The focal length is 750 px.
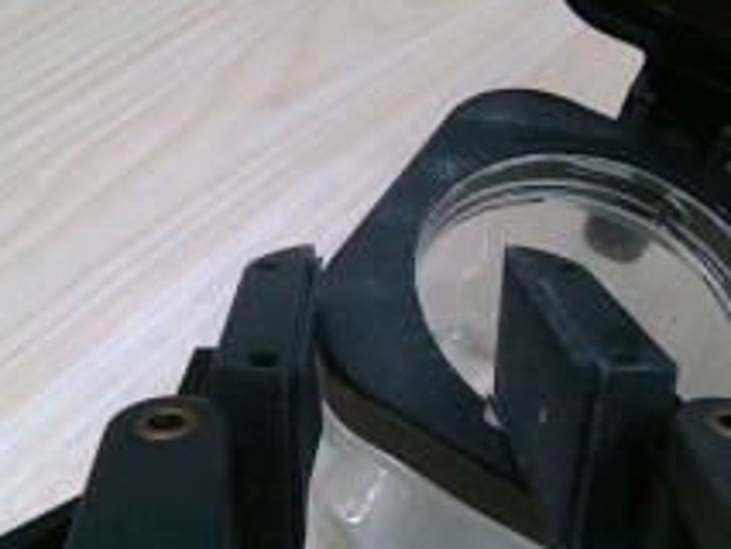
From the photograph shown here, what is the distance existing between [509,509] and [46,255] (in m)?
0.165

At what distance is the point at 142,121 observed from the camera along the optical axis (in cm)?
24.5

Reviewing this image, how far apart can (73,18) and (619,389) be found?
259mm

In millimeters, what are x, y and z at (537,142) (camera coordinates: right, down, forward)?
(29, -22, 127)

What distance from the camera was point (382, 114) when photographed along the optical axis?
25.5 cm

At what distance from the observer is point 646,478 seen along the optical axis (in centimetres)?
7.6

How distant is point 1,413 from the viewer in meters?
0.182

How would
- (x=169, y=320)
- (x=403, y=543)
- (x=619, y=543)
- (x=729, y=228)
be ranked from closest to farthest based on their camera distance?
(x=619, y=543) → (x=729, y=228) → (x=403, y=543) → (x=169, y=320)

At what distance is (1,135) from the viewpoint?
0.777ft

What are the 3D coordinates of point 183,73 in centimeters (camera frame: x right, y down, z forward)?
(-6.3, -6.9, 26.0)

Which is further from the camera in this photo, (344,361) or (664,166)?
(664,166)

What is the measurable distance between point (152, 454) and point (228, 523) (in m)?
0.011

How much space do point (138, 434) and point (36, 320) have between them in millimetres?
144

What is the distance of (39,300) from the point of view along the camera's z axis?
7.94 inches

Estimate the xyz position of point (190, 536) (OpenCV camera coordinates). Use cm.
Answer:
(-1.4, 2.1, 5.8)

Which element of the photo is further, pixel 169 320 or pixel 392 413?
pixel 169 320

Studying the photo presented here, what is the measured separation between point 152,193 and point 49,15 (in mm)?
97

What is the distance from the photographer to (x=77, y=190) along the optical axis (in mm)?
226

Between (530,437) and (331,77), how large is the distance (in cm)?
20.0

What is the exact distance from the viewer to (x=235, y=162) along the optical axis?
237mm

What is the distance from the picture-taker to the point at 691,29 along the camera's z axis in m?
0.127

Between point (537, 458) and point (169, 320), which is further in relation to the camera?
point (169, 320)

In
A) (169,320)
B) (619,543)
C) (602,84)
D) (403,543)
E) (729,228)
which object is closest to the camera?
(619,543)
